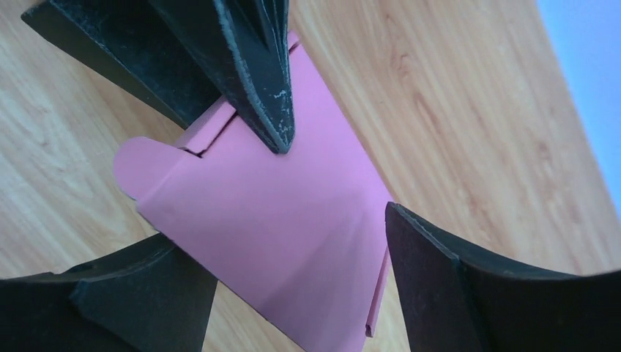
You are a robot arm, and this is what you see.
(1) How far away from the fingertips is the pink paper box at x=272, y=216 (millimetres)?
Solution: 35
